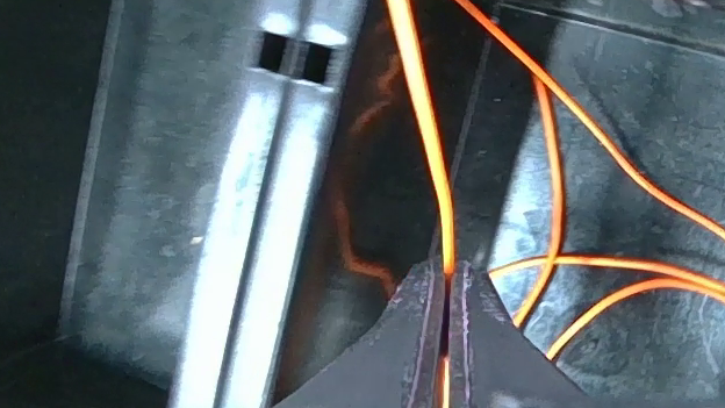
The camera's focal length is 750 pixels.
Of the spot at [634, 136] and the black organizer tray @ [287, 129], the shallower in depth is the black organizer tray @ [287, 129].
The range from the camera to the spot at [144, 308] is 10.0 inches.
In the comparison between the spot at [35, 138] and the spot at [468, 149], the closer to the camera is the spot at [468, 149].
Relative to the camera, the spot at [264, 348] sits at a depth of 5.8 inches.
